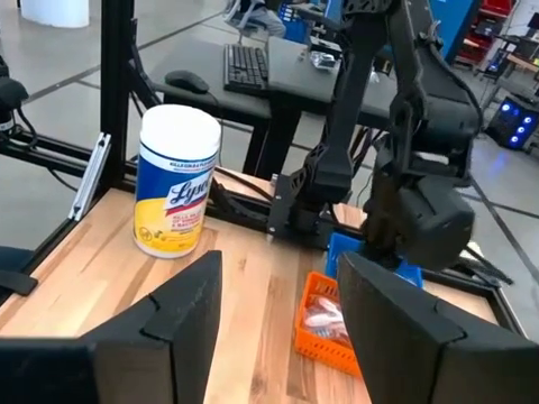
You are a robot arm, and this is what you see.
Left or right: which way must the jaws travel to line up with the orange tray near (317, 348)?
Right.
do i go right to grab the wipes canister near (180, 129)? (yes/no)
No.
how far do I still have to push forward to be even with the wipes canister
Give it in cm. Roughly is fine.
37cm.
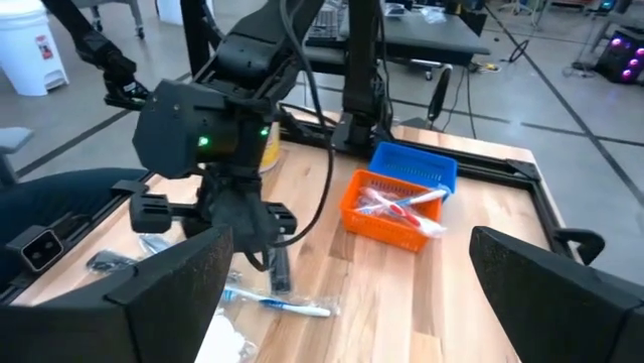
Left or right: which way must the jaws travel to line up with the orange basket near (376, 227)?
Right.
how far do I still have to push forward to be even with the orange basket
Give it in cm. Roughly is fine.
36cm.
